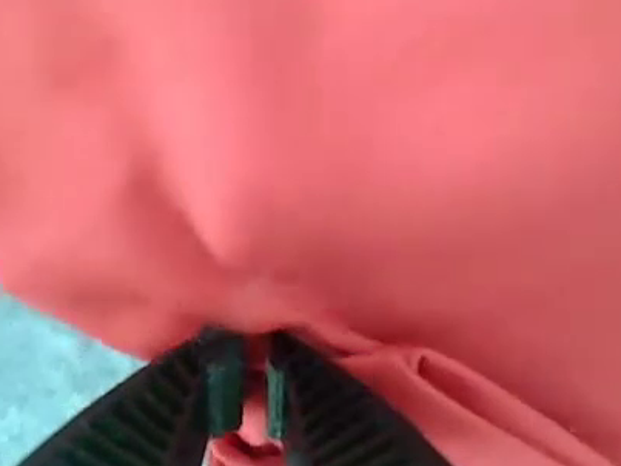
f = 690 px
(1) How much deeper does the spot at (459, 355) sit in the image than the red shirt at (398, 96)?
Solution: roughly 2.6 cm
(2) Quick one: depth of the spot at (153, 366)?
Solution: roughly 11.4 cm
(3) dist the spot at (48, 210) to the red shirt at (398, 96)?
Solution: roughly 5.8 cm
(4) Estimate depth: the spot at (107, 198).
Solution: roughly 10.8 cm
(5) What distance is the spot at (328, 270) from the camera at?
Solution: roughly 11.2 cm
(6) Does the spot at (310, 107) sit beyond the 5 cm mark from the camera?
Solution: yep
